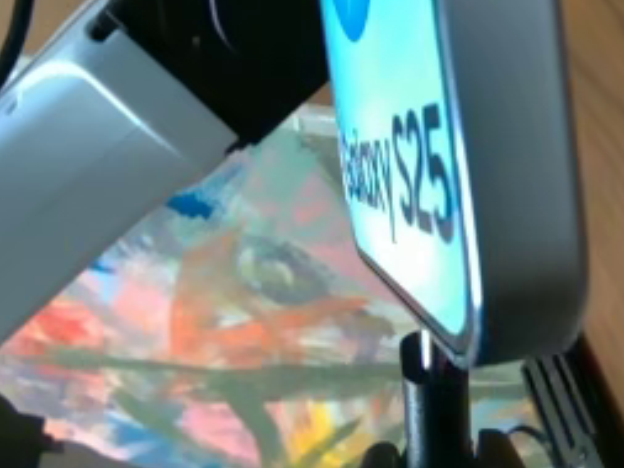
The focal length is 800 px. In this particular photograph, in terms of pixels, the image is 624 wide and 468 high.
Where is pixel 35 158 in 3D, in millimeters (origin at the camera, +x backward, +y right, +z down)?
(-241, -78, -22)

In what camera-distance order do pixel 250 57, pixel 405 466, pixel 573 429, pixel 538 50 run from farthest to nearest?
pixel 573 429 → pixel 250 57 → pixel 405 466 → pixel 538 50

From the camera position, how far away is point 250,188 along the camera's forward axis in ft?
3.192

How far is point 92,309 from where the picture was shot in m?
1.076

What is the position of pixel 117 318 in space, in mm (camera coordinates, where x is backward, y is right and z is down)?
(-1089, -249, 110)

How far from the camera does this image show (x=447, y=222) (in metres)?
0.050

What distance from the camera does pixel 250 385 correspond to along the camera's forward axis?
120.5 centimetres

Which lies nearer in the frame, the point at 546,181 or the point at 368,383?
the point at 546,181

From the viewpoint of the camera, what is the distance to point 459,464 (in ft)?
0.283

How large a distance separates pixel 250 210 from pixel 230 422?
0.414 meters

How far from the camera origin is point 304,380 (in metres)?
1.209

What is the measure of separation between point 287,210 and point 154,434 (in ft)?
1.533

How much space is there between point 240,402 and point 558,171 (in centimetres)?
121.7

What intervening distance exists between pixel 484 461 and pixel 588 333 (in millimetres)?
524

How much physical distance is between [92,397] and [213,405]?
16.9 cm

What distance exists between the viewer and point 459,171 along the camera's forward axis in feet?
0.151

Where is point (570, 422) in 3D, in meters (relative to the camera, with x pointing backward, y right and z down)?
(-0.539, 0.179, 0.130)

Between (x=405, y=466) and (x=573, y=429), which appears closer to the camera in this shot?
(x=405, y=466)

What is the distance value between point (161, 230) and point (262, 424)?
1.349ft

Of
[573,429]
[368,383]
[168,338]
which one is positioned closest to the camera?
[573,429]

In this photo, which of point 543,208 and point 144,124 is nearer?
point 543,208

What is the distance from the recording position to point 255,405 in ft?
4.042

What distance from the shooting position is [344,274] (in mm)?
1077
